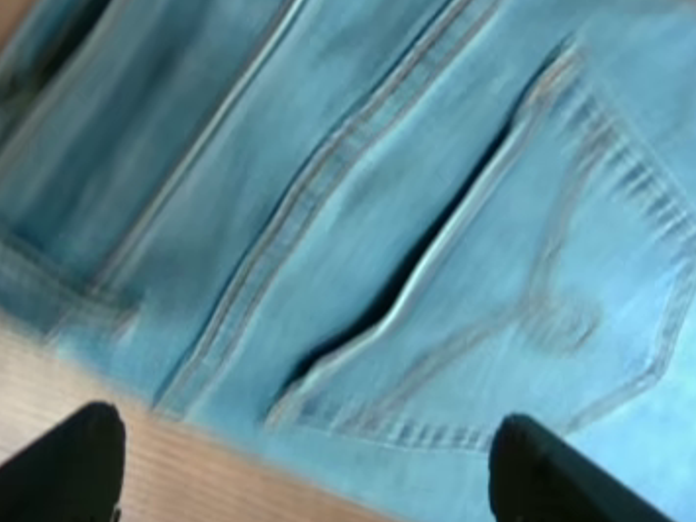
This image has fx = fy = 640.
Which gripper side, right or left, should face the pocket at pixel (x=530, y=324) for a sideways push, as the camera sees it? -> right
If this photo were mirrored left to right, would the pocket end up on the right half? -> no
